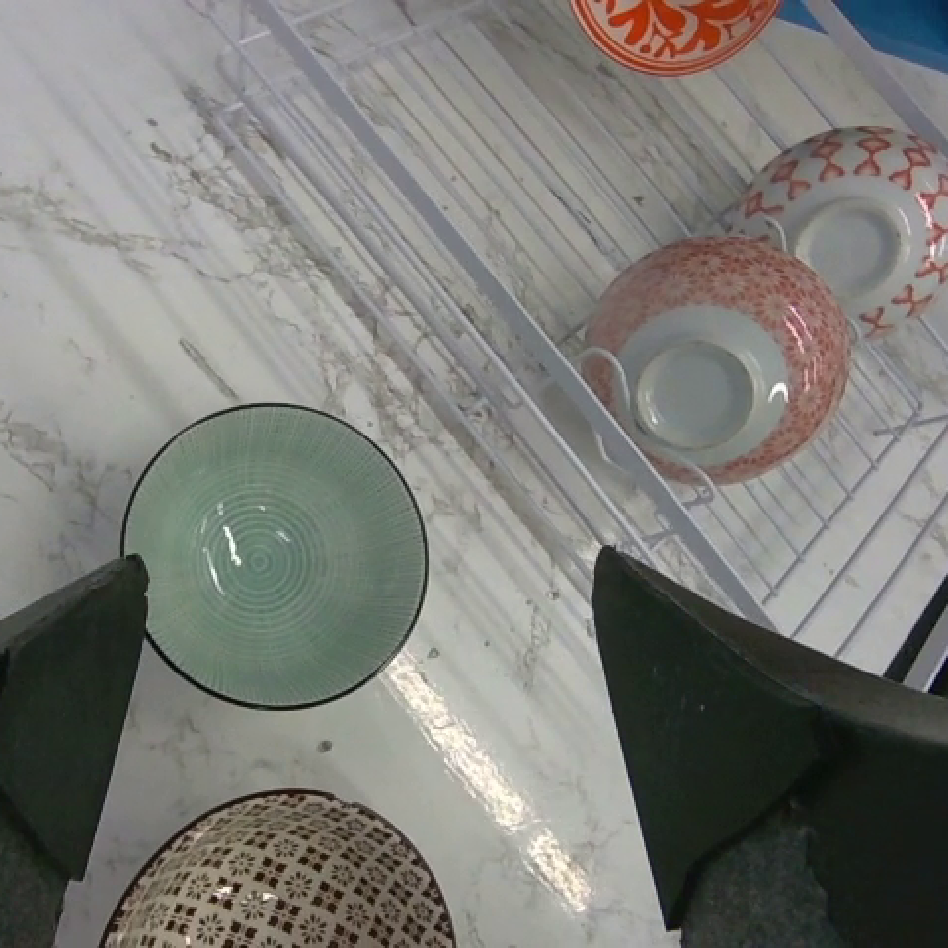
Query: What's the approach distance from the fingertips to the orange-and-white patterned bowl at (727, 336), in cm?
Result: 15.7
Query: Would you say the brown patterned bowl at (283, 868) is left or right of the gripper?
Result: left
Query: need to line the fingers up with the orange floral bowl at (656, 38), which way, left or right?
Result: right
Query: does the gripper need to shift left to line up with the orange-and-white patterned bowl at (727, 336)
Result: No.
